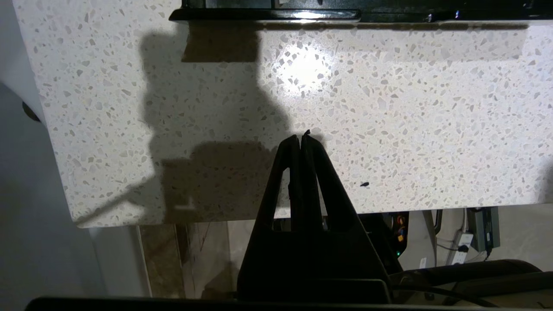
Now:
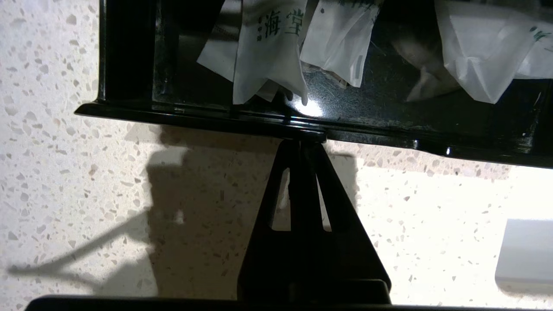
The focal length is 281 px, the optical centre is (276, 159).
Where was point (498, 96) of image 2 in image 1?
out of view
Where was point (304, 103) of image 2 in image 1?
out of view
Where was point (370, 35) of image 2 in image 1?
out of view
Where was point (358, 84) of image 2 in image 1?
out of view
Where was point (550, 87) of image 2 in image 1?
out of view
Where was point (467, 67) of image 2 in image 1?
out of view
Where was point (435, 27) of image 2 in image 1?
out of view
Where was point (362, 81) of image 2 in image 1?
out of view
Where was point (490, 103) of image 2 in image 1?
out of view
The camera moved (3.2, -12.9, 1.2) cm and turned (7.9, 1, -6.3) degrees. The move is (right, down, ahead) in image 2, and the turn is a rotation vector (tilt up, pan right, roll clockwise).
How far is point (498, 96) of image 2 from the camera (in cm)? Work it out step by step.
Match in image 1: out of view, so can't triangulate
Depth by eye ≈ 14.7 cm
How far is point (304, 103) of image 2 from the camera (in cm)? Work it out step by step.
Match in image 1: out of view, so can't triangulate
Depth by eye ≈ 14.7 cm
